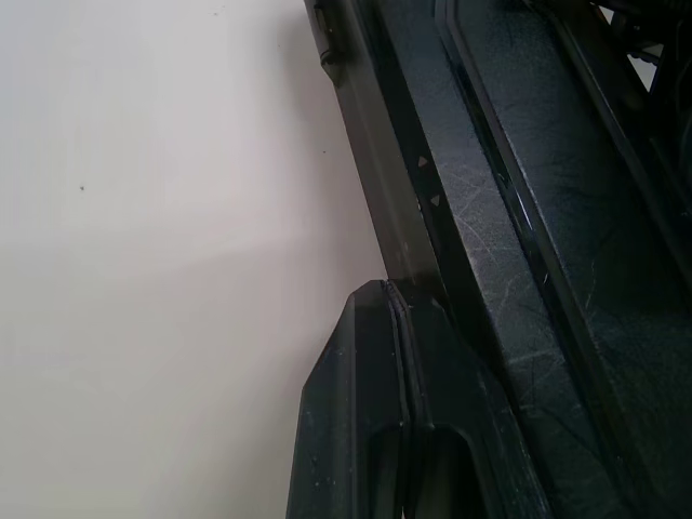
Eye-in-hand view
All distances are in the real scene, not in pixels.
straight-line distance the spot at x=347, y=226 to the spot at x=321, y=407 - 6.3 centimeters.
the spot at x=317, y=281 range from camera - 10.8 centimeters.
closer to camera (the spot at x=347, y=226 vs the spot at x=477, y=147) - The spot at x=477, y=147.
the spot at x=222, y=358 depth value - 9.9 centimeters.
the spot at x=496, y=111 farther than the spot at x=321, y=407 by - 3.1 centimeters.
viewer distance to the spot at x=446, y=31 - 9.8 centimeters.
